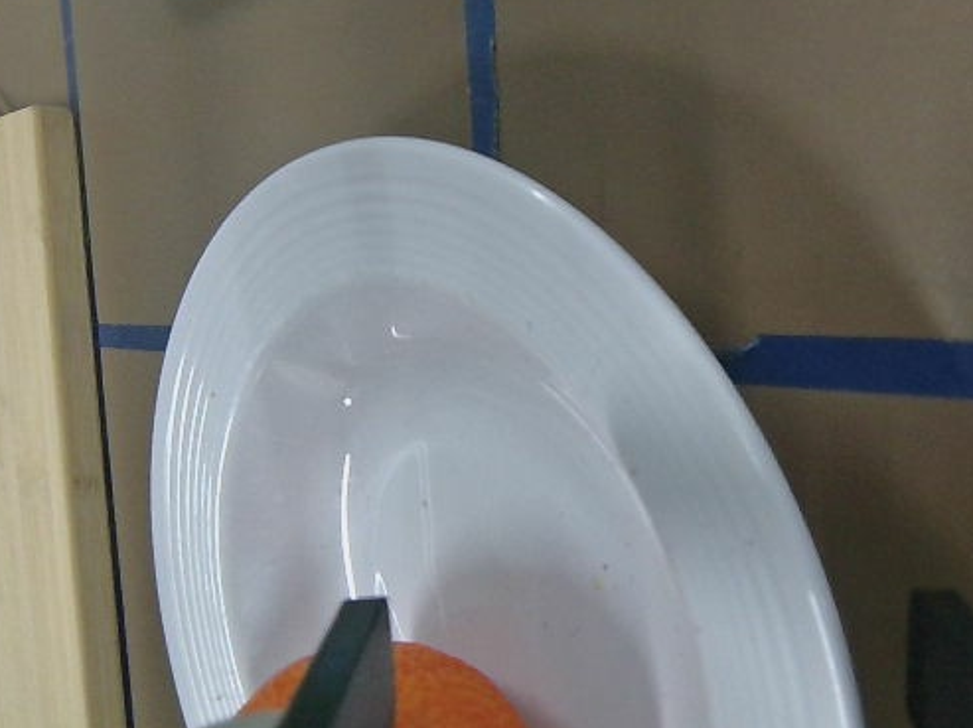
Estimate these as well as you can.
In the gripper frame, the vertical correction needed to align with the plate @ (435, 403) is 2.4cm up.
In the pointing direction, the distance still to close between the jaws and the orange @ (456, 719) is 2.7cm.
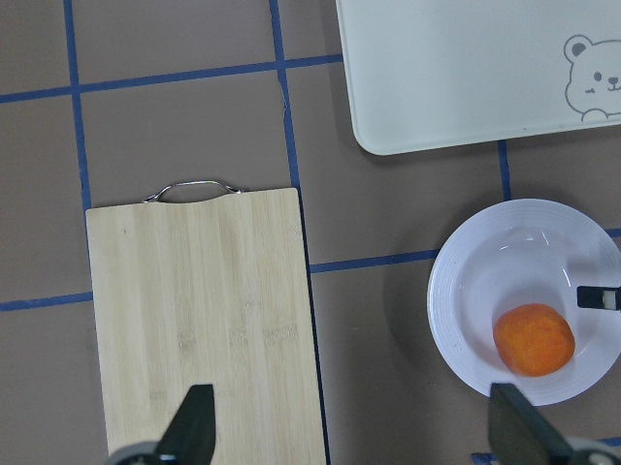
In the pointing direction, the distance still to close between the jaws and the white round plate @ (527, 251) is 34.8cm.
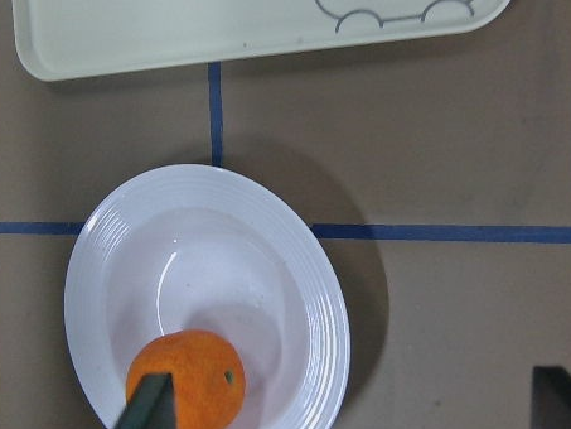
In the pointing direction, the distance still to close between the jaws and the plate @ (190, 246) is 26.1cm.
